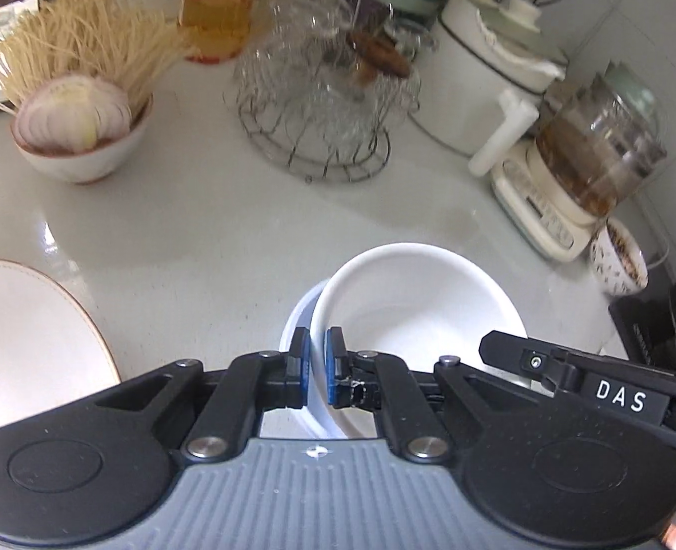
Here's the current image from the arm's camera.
For the surface at (603, 113) and the surface at (38, 184), how much farther from the camera is the first?
Options: 0.062 metres | 0.107 metres | 0.184 metres | 0.318 metres
0.107 metres
Could you tell me how far apart the surface at (603, 113) and the surface at (52, 327) really are?
Options: 0.568 metres | 0.352 metres
0.568 metres
Which has more distance from the camera: the surface at (164, 7) or the surface at (52, 327)?
Options: the surface at (52, 327) | the surface at (164, 7)
the surface at (164, 7)
